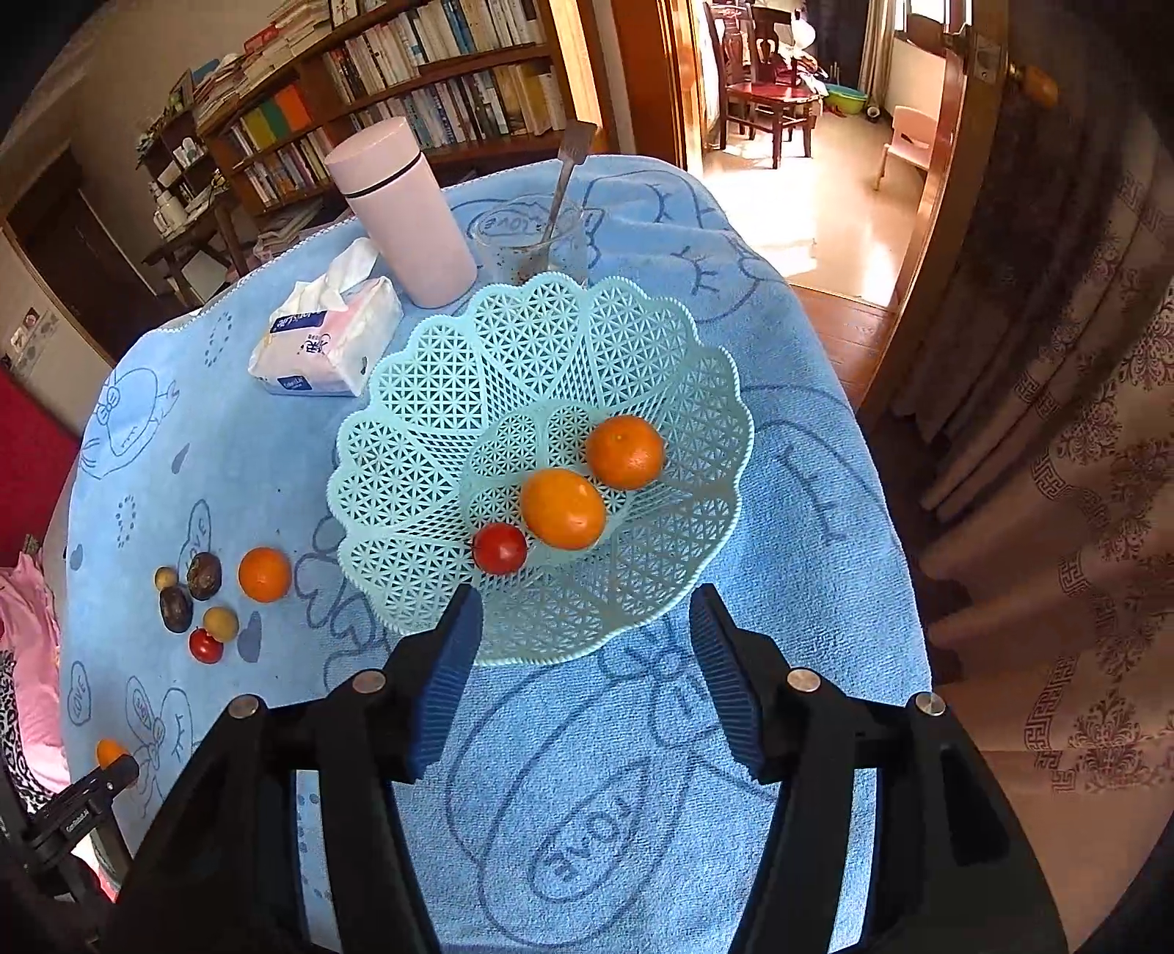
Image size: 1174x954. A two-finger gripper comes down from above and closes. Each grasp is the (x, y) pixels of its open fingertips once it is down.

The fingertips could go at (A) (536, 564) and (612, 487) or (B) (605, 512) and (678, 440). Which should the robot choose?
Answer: A

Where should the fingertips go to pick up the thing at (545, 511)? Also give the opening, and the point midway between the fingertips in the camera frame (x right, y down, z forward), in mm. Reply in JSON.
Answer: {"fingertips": [[520, 550], [617, 488]], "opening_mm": 58, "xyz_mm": [-6, 19, 229]}

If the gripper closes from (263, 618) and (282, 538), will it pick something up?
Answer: Yes

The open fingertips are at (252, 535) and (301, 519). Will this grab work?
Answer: No

